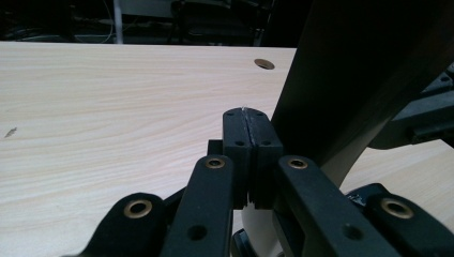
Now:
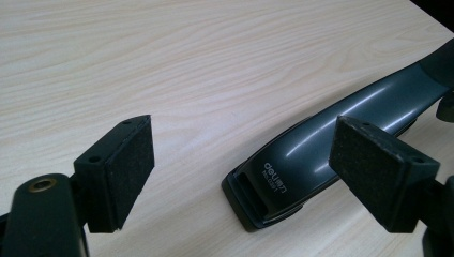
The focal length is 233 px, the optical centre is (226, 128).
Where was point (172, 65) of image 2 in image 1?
[198, 143]
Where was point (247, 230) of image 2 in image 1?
out of view
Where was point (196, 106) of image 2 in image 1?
hidden
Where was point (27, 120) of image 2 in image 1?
[87, 176]
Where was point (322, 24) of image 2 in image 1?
hidden
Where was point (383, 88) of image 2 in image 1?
moved
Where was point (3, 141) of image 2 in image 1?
[69, 190]
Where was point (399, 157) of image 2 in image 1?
on the gripper
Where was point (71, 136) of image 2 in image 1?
[117, 192]
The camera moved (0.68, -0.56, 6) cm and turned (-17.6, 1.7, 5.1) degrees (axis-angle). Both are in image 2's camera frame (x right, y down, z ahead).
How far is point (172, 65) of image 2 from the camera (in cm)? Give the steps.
Same point in image 1: (198, 143)
Lens distortion: small
With the camera's turn undone = (198, 143) rotated by (17.6, -1.7, -5.1) degrees = (188, 73)
Shift in x = 188 − 172 = 16 px
Pixels from centre = 188 − 226 = -38 px
Depth = (focal length × move right − pixels from centre × move ahead) / shift = (233 × 0.68 − (-38) × 6) / 16 = (158.44 − (-228)) / 16 = 386.44 / 16 = 24.2 cm
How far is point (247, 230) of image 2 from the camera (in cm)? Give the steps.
Same point in image 1: out of view, so can't triangulate
Depth ≈ 17.1 cm
